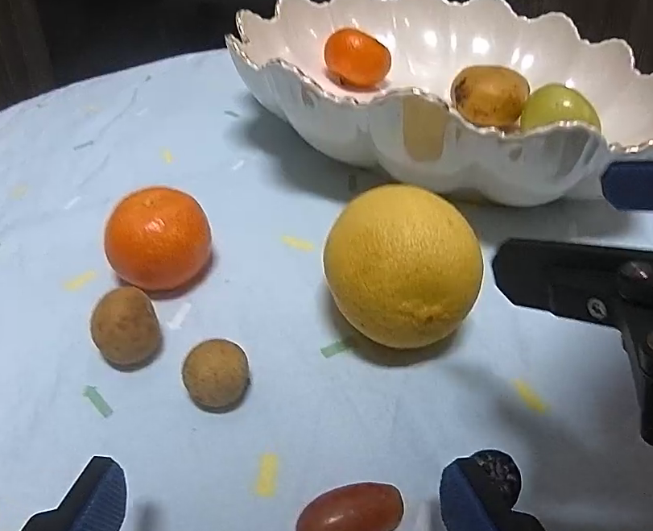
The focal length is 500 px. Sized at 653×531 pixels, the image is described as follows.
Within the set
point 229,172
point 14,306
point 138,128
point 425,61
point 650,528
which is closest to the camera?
point 650,528

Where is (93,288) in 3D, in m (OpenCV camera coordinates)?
(-0.100, 0.008, 0.197)

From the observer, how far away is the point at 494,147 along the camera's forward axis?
18.4 centimetres

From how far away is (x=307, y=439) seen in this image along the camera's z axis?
0.488ft

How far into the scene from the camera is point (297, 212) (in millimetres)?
238

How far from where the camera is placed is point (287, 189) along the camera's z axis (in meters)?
0.25

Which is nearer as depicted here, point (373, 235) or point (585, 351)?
point (373, 235)

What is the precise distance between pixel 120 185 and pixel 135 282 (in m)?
0.10

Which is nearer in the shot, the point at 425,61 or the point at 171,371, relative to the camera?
the point at 171,371

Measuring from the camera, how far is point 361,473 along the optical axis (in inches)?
5.51

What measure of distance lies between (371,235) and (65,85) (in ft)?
2.12

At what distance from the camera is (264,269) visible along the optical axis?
0.682 ft

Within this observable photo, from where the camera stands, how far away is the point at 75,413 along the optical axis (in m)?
0.15

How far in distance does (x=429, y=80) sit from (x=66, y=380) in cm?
32.2

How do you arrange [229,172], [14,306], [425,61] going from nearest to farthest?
[14,306] → [229,172] → [425,61]

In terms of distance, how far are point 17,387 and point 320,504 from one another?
12.3 centimetres

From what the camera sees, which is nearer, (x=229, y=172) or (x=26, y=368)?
(x=26, y=368)

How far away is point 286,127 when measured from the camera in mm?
304

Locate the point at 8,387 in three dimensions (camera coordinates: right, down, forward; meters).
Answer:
(-0.121, 0.043, 0.156)

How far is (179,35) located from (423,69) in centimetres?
34.7

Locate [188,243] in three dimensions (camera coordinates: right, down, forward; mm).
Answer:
(-54, -9, 188)

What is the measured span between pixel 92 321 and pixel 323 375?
84mm

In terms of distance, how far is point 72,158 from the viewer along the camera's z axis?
0.28 m
